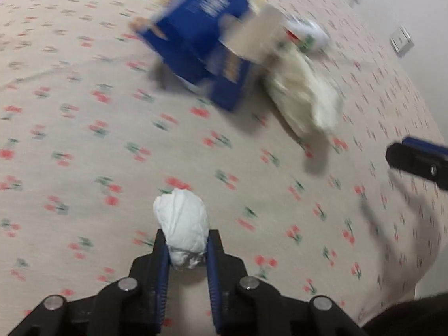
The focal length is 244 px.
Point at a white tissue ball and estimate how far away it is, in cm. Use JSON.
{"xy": [182, 227], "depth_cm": 10.4}
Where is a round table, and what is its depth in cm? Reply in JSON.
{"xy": [39, 166], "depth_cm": 14.5}
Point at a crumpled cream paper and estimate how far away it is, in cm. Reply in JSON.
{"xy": [305, 96], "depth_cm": 15.3}
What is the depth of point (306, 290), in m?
0.14
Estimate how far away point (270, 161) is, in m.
0.17
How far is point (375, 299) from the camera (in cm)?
13.9
